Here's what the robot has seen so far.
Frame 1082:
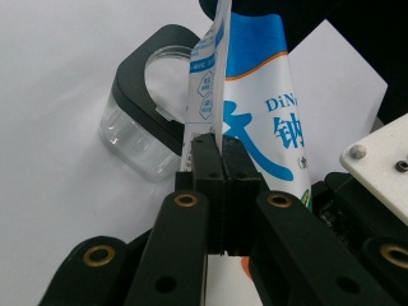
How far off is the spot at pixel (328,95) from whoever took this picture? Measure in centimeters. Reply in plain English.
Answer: It's about 37.4 cm away.
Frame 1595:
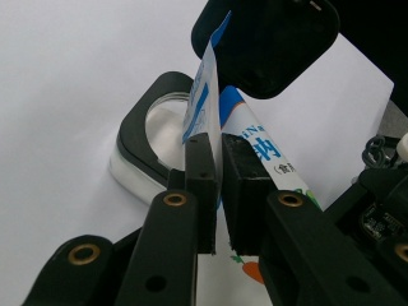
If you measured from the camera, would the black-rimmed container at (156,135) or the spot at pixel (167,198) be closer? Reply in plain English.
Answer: Should be the spot at pixel (167,198).
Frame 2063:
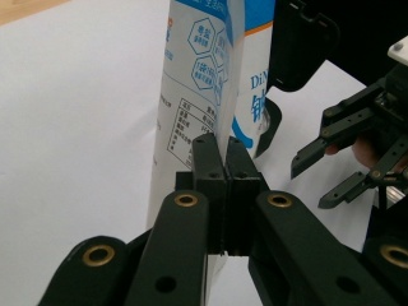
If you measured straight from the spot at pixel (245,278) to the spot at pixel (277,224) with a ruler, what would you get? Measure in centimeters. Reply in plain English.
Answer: Somewhere around 22.2 cm.
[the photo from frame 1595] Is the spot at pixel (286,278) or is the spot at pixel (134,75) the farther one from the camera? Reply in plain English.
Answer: Probably the spot at pixel (134,75).
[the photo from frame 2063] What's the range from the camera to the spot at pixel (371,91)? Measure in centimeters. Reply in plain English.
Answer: Around 26.1 cm.
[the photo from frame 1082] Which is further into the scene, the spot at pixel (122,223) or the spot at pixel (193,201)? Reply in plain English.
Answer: Looks like the spot at pixel (122,223).
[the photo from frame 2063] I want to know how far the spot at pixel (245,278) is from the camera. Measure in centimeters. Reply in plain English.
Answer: Around 26.2 cm.
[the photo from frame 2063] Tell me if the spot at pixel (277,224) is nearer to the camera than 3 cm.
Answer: no
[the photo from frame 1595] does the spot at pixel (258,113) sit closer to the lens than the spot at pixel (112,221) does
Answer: no
